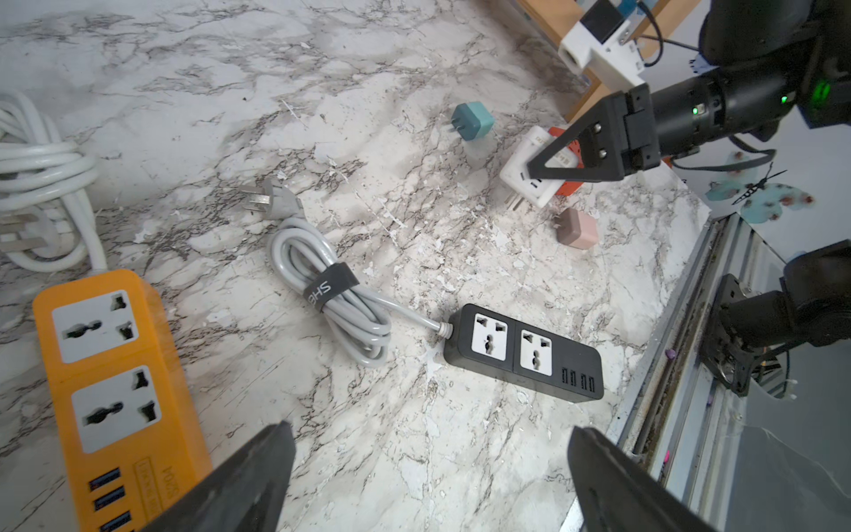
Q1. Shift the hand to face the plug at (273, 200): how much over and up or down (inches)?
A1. Correction is 5.2 in left and 0.9 in up.

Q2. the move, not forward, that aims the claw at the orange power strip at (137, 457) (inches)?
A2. Correction is 6.5 in left and 2.9 in down.

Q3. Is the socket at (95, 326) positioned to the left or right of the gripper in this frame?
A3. Easy: left.

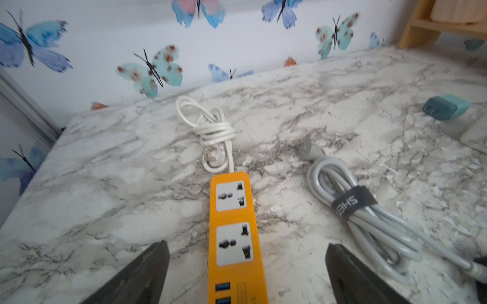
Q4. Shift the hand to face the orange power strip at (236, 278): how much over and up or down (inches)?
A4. Correction is 0.3 in left and 2.7 in down.

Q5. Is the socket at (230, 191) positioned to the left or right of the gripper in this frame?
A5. Easy: left.

